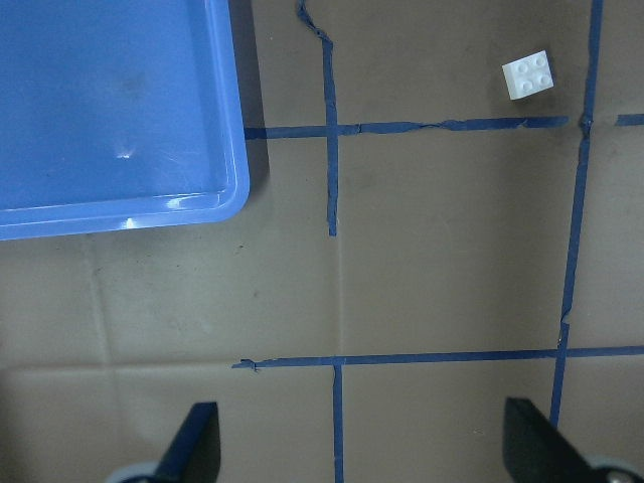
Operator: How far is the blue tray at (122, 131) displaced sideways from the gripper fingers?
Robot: left: 7.9 inches
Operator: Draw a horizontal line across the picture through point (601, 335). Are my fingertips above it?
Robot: no
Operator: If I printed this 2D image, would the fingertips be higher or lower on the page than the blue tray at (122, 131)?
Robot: lower
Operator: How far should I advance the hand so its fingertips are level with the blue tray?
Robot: 11.5 inches
